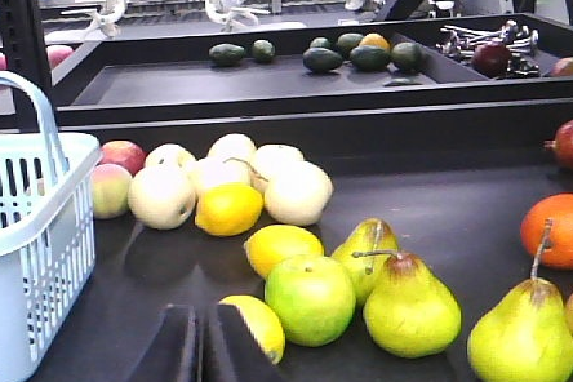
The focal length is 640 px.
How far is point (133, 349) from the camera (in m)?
0.589
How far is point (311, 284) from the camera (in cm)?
55.0
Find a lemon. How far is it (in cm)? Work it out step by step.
Location: (260, 319)
Endpoints: (237, 296), (283, 348)
Span in pixels = √((283 - 237)² + (348 - 296)²) = 69 px
Physical span ≈ 6.1 cm
Distance from the camera = focal length · physical span / span in pixels = 640 · 6.1 / 69 = 56.6 cm
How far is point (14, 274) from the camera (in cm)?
50.6
